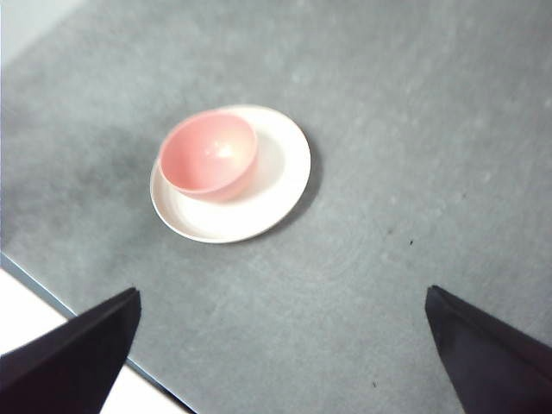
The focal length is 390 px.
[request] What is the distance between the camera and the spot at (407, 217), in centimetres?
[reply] 43.0 centimetres
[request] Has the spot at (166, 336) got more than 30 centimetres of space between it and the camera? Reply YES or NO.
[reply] YES
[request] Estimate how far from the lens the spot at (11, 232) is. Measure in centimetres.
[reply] 51.4 centimetres
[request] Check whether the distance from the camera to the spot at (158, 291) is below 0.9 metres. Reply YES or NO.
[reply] YES
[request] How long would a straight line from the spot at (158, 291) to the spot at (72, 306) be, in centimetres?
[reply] 10.2 centimetres
